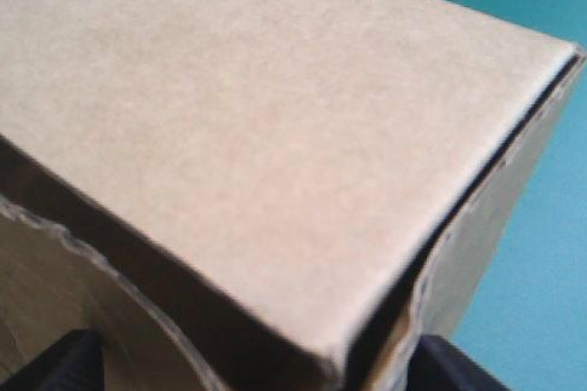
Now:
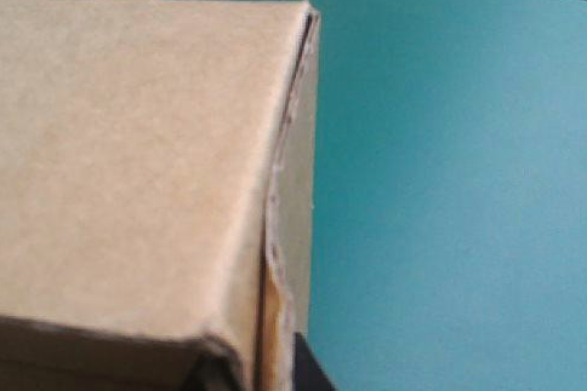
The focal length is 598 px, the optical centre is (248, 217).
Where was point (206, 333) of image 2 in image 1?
moved
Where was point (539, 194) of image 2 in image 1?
out of view
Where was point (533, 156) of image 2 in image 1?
out of view
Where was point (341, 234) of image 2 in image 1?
hidden
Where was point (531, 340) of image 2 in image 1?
out of view
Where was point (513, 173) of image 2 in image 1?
out of view
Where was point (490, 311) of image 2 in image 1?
out of view
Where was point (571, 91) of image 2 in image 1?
out of view
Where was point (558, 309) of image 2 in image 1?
out of view
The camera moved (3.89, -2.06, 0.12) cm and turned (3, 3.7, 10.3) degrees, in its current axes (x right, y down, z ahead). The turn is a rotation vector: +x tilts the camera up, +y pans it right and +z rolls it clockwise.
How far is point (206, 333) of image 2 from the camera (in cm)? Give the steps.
Match in image 1: it moved, so can't triangulate
Depth by eye ≈ 7.8 cm
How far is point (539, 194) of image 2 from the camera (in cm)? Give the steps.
Match in image 1: out of view, so can't triangulate
Depth by eye ≈ 33.1 cm
